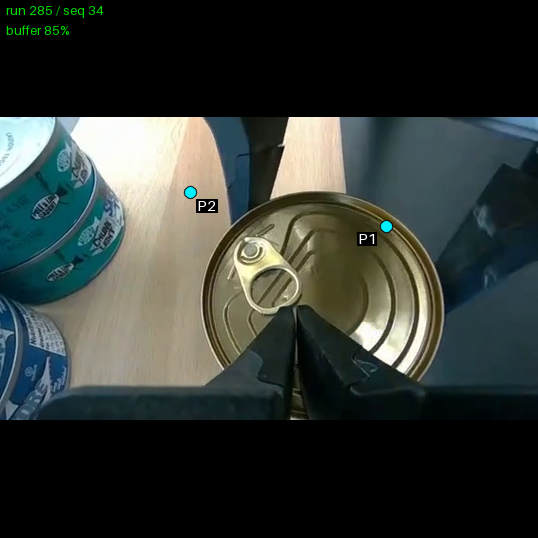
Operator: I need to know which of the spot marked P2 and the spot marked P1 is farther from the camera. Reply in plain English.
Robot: The spot marked P2 sits farther back.
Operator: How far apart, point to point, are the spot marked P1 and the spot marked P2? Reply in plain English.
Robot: Estimated: 3.9in.
